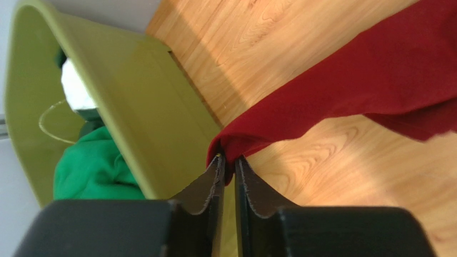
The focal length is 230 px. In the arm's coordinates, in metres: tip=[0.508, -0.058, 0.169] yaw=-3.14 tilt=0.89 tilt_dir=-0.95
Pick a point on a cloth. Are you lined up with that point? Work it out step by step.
Cloth: at (386, 79)
Where the gripper would land if lowered straight down: (307, 128)
Offset right in the image: about 0.072 m
Offset up in the image: about 0.055 m
Image right, in the arm's axes = (cos(yaw), sin(yaw)) = (cos(-3.14), sin(-3.14)) = (-1.000, -0.002)
Image up, in the arm's axes = (-sin(yaw), cos(yaw)) = (0.002, -1.000)
Move = offset right * image right + offset up * image up = 0.072 * (-1.000, -0.002) + 0.055 * (0.002, -1.000) = (-0.072, -0.055) m
New position = tip + move = (0.508, -0.058) + (-0.072, -0.055) = (0.436, -0.113) m
Distance to move = sqrt((-0.072)^2 + (-0.055)^2) = 0.091 m
Lined up (within 0.02 m)? 0.091 >= 0.02, so no
